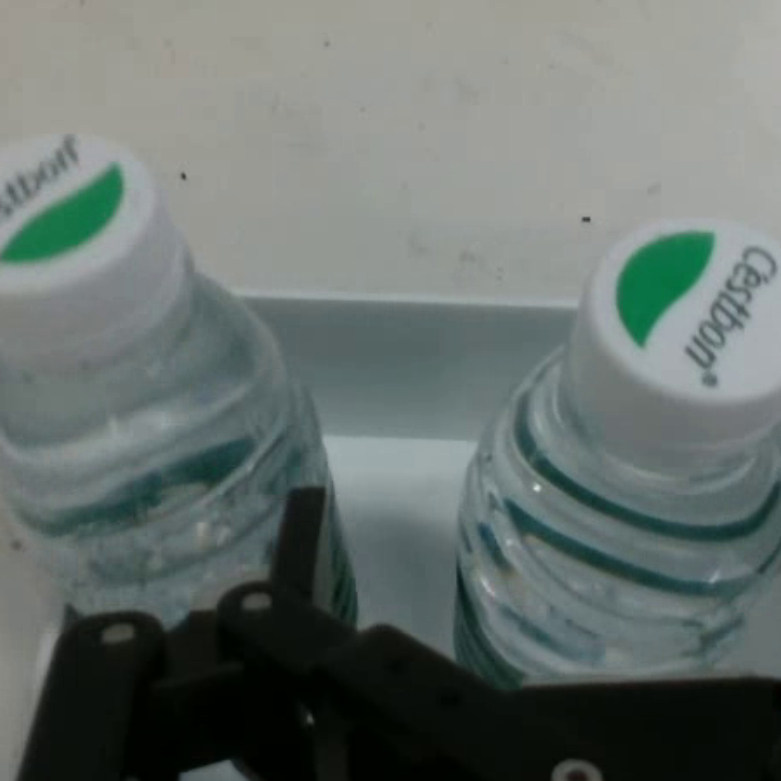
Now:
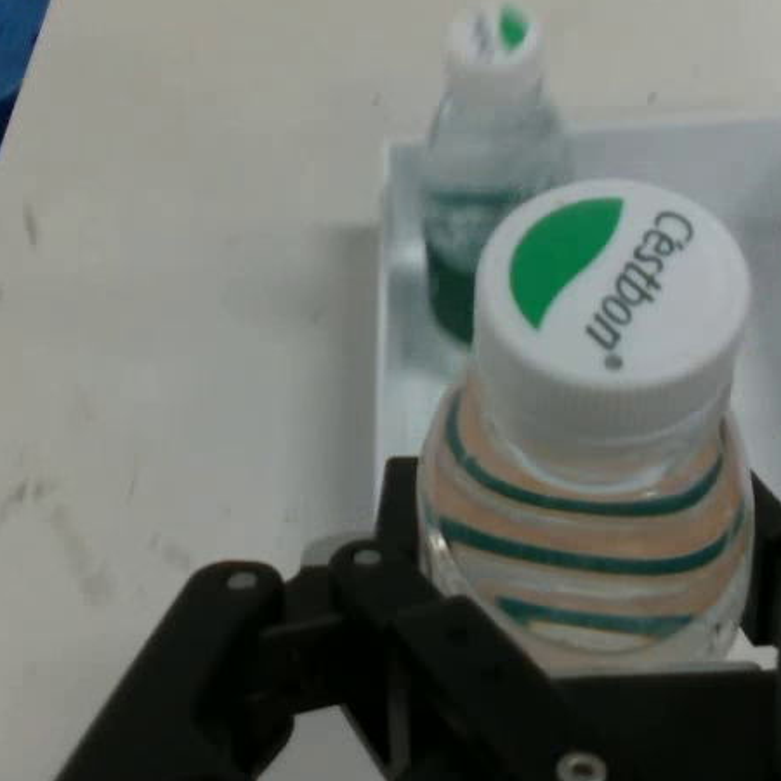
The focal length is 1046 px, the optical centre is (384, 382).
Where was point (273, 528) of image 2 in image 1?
out of view
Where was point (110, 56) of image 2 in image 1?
out of view
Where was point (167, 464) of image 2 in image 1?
out of view
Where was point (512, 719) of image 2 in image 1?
on the gripper
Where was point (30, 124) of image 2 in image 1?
out of view
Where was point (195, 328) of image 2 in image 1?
out of view
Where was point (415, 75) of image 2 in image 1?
[245, 115]
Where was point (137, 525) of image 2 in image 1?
out of view
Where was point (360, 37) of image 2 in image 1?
[174, 47]
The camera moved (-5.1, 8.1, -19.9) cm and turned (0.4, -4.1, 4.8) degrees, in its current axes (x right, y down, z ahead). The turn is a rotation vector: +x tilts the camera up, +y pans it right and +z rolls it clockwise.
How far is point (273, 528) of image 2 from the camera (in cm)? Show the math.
In image 1: out of view, so can't triangulate
Depth ≈ 45.6 cm
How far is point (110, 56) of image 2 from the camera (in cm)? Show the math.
In image 1: out of view, so can't triangulate
Depth ≈ 64.8 cm
